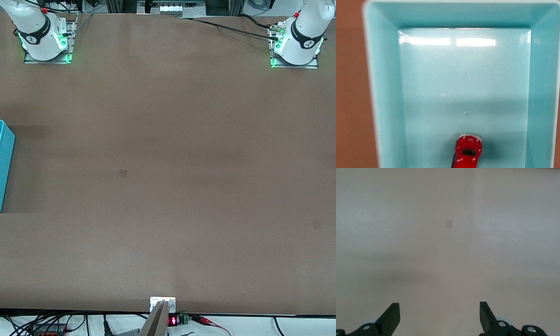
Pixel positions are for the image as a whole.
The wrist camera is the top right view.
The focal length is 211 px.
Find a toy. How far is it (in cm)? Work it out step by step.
Position in the image: (465, 163)
Edge pixels: (452, 160), (477, 166)
Size in pixels = √((477 − 452)² + (166 − 160)²) = 26 px
Real size ≈ 4.1 cm
Depth = focal length × real size / size in pixels = 211 × 4.1 / 26 = 33.3 cm
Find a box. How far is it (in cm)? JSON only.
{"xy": [543, 90], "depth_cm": 31.3}
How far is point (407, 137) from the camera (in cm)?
38.3
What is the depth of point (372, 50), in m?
0.264
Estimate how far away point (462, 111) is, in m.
0.378
